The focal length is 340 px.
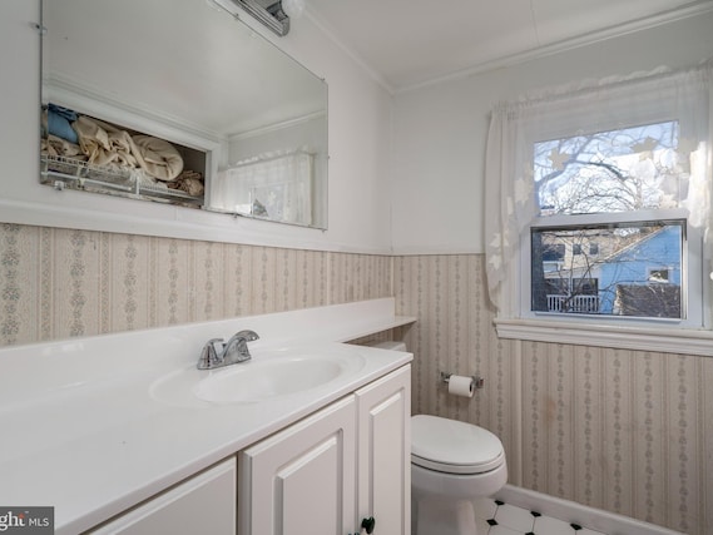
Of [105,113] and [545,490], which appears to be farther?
[545,490]

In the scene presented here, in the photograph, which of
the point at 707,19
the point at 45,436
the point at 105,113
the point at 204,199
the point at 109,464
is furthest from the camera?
the point at 707,19

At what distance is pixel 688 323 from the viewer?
1397 mm

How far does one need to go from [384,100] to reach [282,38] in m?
0.82

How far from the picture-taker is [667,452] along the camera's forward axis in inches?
55.2

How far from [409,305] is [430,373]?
0.41 metres

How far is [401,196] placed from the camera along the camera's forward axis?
6.83 ft

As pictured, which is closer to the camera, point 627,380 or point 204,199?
point 204,199

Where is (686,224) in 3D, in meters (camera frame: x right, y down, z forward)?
(1.41, -0.18, 1.40)

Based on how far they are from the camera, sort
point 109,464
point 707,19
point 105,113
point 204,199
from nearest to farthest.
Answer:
point 109,464 < point 105,113 < point 204,199 < point 707,19

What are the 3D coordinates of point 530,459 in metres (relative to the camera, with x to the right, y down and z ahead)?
(0.88, 0.96, 1.68)

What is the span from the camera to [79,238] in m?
0.85

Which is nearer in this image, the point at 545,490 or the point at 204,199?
the point at 204,199

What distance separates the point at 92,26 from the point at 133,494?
41.6 inches

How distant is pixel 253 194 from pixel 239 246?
196 millimetres

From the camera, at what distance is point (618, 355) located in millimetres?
1494

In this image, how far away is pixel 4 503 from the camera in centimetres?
41

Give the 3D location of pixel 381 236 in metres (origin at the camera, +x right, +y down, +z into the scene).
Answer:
(0.15, -0.19, 2.02)

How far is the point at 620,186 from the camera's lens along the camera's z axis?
1.51 metres

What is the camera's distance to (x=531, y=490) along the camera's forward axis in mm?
1664

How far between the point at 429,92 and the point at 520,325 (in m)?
1.43

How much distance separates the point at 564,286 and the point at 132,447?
178cm

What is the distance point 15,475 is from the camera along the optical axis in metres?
0.47
